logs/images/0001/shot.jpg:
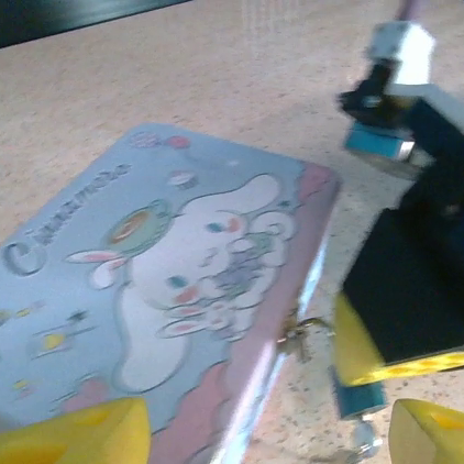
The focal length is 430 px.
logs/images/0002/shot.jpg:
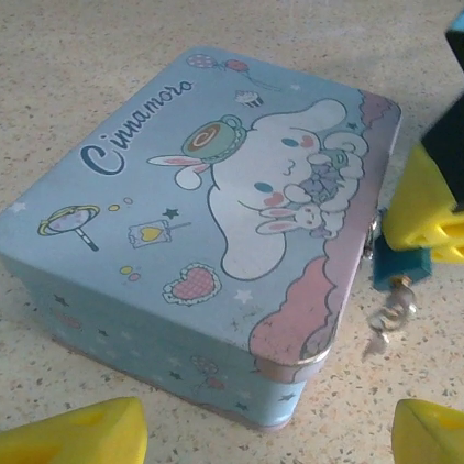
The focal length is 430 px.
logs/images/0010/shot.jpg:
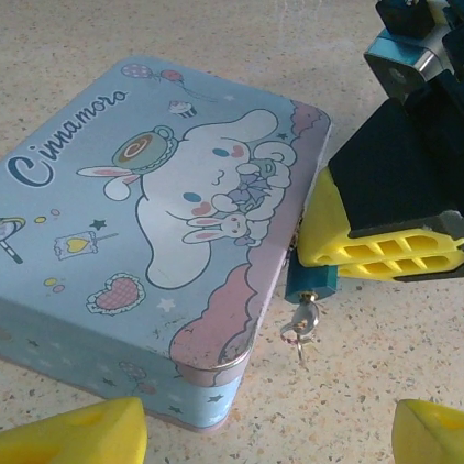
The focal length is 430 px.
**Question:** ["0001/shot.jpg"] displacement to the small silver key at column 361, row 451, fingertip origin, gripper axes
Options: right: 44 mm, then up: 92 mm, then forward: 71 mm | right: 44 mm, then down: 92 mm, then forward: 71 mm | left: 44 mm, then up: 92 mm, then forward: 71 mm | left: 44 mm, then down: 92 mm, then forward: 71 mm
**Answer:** right: 44 mm, then down: 92 mm, then forward: 71 mm

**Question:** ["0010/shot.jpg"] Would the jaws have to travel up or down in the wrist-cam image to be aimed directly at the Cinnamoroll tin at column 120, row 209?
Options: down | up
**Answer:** up

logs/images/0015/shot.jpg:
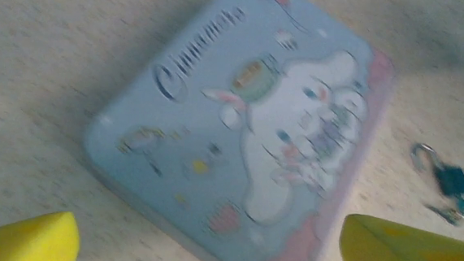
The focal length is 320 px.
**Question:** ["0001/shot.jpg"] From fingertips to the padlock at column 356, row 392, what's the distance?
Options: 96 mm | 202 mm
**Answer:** 96 mm

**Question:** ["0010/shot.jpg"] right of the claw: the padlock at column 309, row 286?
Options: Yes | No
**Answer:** Yes

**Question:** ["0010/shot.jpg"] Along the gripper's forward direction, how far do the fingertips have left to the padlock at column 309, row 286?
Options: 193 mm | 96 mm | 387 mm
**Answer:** 96 mm

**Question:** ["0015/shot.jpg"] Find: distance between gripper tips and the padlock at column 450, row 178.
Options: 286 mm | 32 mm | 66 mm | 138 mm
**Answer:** 286 mm

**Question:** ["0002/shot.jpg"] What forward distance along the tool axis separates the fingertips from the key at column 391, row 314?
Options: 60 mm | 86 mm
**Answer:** 86 mm

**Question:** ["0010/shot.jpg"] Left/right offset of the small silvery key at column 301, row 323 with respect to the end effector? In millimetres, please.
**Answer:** Right: 16 mm.

